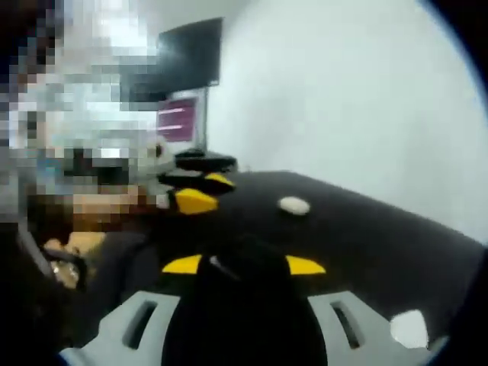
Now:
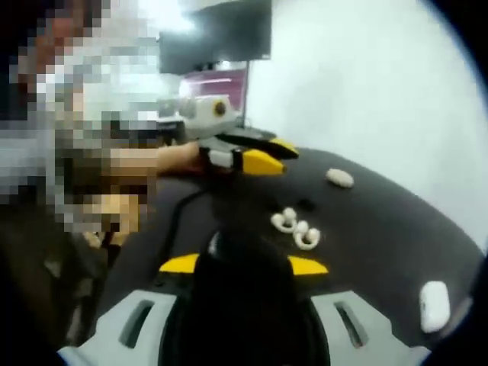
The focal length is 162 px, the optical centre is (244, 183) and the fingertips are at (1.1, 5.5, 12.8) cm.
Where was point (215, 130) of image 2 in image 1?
[155, 172]
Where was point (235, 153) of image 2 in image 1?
[170, 194]
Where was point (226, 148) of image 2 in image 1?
[163, 189]
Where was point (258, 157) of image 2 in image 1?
[190, 196]
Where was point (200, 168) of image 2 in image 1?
[146, 211]
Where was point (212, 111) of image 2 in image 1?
[150, 154]
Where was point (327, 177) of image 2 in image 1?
[279, 207]
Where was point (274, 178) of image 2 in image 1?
[214, 214]
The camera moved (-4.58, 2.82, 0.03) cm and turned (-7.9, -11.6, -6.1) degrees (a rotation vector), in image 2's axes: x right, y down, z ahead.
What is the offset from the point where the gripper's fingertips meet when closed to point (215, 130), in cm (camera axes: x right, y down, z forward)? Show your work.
Match in image 1: (155, 172)
Lens distortion: too large to triangulate
Depth by eye ~ 24.3 cm
Right of the camera ~ -4.6 cm
Down from the camera ~ -8.4 cm
From the fingertips = (right, down, depth) - fingertips = (-4.6, -8.4, 24.3) - (1.1, 5.5, 12.8) = (-5.7, -13.9, 11.5) cm
Is that point where the fingertips would close? no
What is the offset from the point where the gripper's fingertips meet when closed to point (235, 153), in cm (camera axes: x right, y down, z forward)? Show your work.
Match in image 1: (170, 194)
Lens distortion: too large to triangulate
Depth by eye ~ 19.9 cm
Right of the camera = (x - centre x) * depth / focal length = (235 - 244) * 19.9 / 162 = -1.1 cm
Down from the camera = (y - centre y) * depth / focal length = (153 - 183) * 19.9 / 162 = -3.7 cm
From the fingertips = (right, down, depth) - fingertips = (-1.1, -3.7, 19.9) - (1.1, 5.5, 12.8) = (-2.2, -9.2, 7.1) cm
Is that point where the fingertips would close? no
